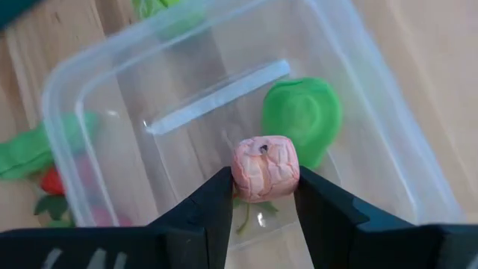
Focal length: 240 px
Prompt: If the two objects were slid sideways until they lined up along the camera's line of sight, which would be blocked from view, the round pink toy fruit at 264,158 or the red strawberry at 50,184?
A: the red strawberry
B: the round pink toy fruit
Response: A

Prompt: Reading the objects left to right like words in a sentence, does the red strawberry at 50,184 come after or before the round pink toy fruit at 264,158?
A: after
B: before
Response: B

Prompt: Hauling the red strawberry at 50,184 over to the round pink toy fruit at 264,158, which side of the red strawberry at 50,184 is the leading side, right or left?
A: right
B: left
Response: A

